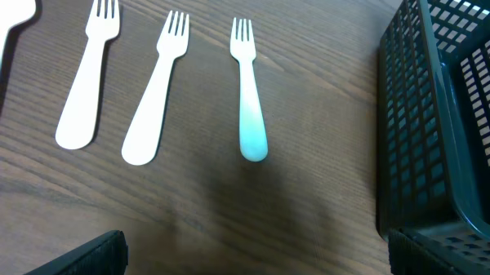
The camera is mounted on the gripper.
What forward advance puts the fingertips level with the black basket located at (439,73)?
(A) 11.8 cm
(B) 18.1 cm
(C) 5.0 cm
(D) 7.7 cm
(A)
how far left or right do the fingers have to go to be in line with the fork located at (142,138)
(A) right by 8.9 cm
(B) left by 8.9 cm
(B)
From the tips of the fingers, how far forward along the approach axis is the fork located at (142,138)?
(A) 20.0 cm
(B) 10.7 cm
(B)
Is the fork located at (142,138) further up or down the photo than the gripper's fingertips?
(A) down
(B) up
(B)
